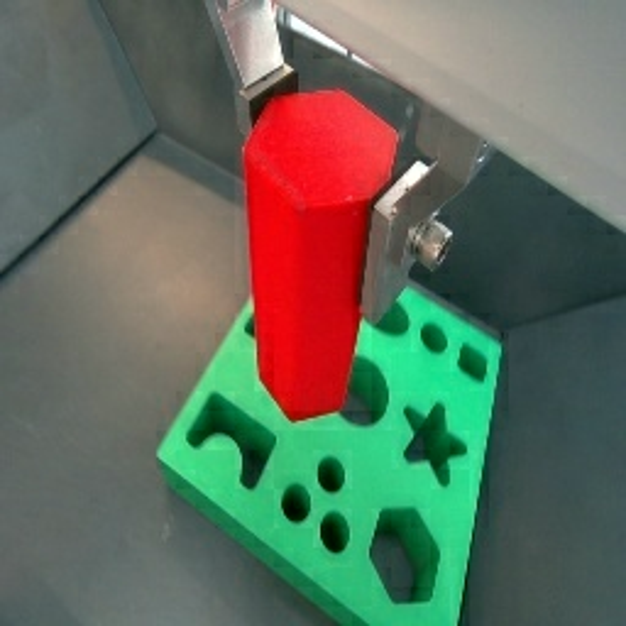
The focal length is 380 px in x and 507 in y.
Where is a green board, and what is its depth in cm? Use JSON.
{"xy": [368, 509], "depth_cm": 28.5}
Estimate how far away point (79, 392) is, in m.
0.348
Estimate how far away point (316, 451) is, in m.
0.300
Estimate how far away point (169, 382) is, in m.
0.364
